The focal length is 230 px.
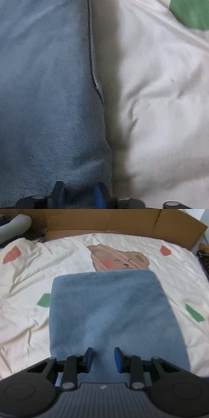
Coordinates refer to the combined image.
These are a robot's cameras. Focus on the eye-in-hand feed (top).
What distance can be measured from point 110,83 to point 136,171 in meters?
0.077

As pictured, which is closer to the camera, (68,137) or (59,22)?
(68,137)

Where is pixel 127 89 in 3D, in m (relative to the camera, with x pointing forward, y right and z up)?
(0.187, 0.019, 0.012)

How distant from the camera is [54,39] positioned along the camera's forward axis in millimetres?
185

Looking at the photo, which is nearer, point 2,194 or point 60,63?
point 2,194

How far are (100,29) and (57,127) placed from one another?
115 millimetres

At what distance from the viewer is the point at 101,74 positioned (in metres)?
0.203

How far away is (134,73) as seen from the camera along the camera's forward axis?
189 millimetres

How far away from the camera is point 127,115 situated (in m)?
0.180

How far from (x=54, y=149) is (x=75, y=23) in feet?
0.351

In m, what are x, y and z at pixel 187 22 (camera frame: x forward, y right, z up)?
(0.184, 0.074, 0.075)

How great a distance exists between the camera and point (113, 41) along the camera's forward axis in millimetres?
209

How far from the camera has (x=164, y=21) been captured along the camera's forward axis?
0.191 metres

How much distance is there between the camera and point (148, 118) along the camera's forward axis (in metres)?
0.172

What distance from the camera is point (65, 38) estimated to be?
182mm

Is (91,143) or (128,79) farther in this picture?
(128,79)

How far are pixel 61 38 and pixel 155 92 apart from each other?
3.51 inches
